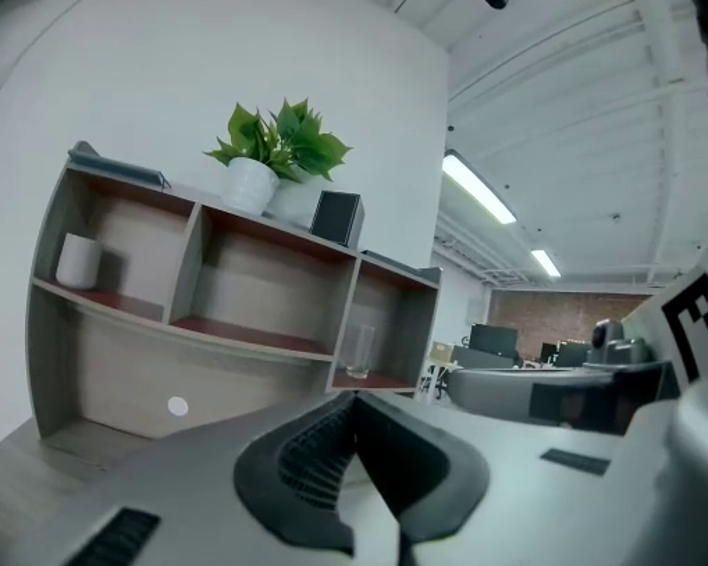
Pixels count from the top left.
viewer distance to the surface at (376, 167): 60 cm
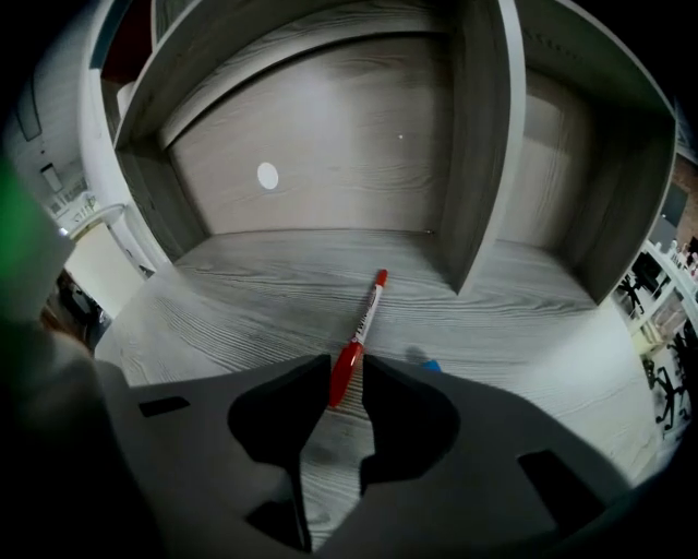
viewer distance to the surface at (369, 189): 23 cm
